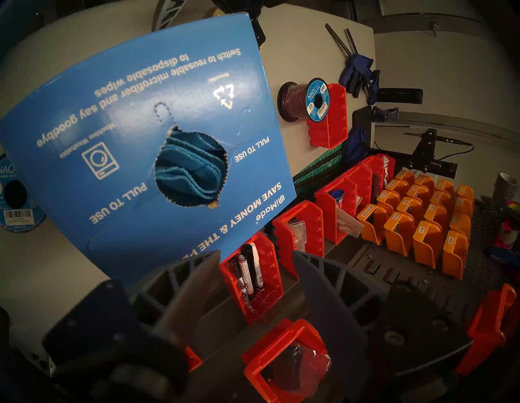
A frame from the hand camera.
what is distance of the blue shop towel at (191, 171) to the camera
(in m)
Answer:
0.140
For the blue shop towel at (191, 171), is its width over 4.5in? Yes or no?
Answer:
No.
